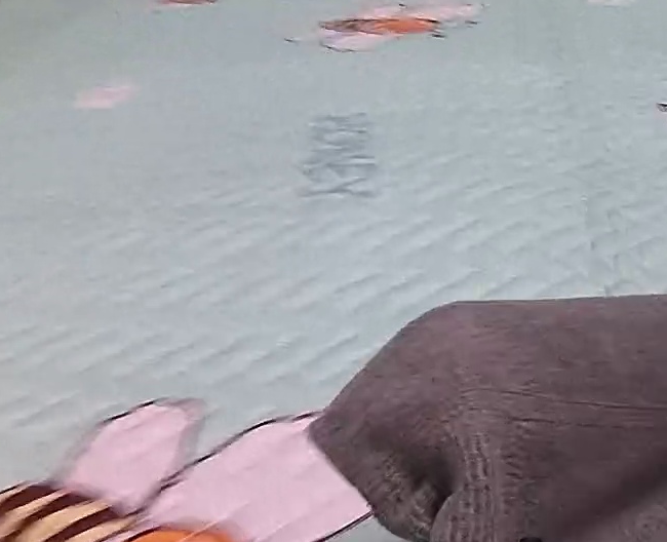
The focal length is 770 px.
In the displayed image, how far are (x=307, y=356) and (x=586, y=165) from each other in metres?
0.21

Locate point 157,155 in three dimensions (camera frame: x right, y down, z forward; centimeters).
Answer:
(-10.9, -7.2, 45.8)

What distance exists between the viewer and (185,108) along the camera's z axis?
0.53 metres

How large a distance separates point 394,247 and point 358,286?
3.3cm

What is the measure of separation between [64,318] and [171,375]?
2.92 inches

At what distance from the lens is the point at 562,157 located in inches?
15.94

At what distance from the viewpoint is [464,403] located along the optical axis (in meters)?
0.17

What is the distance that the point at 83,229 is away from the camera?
388 mm

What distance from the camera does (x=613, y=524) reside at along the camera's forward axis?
0.539 feet

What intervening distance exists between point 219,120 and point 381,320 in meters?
0.25

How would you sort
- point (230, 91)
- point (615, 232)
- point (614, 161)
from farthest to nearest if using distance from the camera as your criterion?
point (230, 91), point (614, 161), point (615, 232)

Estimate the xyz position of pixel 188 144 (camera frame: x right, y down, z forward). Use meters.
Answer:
(-0.092, -0.080, 0.470)

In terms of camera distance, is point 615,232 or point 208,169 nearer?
point 615,232

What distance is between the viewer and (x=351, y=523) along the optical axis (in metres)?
0.21

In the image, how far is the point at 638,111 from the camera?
0.46m

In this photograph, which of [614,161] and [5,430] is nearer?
[5,430]

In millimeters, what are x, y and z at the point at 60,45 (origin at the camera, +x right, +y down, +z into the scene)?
(-297, -242, 755)

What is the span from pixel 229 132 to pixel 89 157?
92 mm

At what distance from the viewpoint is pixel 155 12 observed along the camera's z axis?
0.81 metres

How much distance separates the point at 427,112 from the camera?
1.562 feet

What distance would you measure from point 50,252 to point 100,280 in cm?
4.9

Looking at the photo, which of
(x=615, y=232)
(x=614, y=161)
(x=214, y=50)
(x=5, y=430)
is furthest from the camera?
(x=214, y=50)
